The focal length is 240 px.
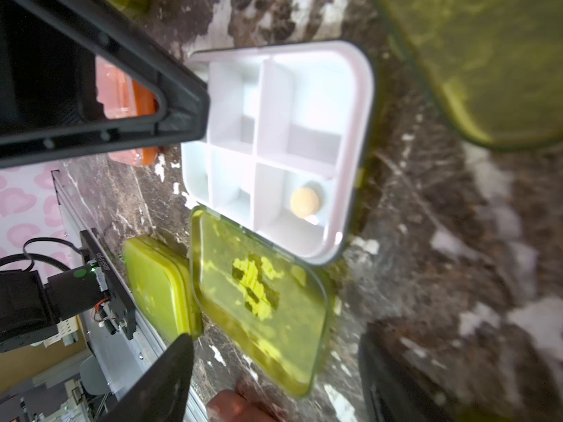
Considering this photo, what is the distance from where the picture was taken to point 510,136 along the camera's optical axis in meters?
0.059

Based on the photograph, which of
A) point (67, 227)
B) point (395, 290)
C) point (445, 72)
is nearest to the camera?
point (445, 72)

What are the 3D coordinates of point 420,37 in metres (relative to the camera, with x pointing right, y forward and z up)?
(0.037, 0.064, 0.043)

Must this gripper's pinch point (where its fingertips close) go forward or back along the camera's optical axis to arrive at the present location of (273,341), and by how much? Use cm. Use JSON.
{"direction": "forward", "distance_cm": 4.0}

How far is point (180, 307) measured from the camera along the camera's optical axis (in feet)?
0.565

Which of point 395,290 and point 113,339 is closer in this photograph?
point 395,290

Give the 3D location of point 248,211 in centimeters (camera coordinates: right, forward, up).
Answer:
(-1.4, 10.1, 0.0)

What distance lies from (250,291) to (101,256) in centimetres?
35.1

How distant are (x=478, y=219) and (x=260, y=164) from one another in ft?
0.221

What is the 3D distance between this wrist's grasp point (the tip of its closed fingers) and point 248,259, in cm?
4.9

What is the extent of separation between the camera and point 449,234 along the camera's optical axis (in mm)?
71

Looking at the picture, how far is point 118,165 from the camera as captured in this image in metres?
0.236

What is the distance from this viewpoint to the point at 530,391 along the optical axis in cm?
6.8

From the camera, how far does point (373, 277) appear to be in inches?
3.52

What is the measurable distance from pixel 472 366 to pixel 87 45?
14.1 cm

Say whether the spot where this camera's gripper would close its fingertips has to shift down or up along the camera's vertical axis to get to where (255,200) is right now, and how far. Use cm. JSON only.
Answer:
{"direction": "up", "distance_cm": 5.5}

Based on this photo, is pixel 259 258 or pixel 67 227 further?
pixel 67 227

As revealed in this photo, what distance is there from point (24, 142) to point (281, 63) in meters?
0.080

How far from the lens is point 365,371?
0.293 ft

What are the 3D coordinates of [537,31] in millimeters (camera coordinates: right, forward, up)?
(55, 52, 36)

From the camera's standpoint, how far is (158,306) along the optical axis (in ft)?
0.613

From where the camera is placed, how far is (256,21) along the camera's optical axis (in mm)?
96

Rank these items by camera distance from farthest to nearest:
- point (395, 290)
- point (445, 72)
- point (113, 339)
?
point (113, 339) → point (395, 290) → point (445, 72)

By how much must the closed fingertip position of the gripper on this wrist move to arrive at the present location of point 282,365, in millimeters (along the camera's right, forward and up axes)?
(3, 41, -32)

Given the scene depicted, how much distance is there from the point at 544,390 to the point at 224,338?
16.3 centimetres

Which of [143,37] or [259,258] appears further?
[259,258]

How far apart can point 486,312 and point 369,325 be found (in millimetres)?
38
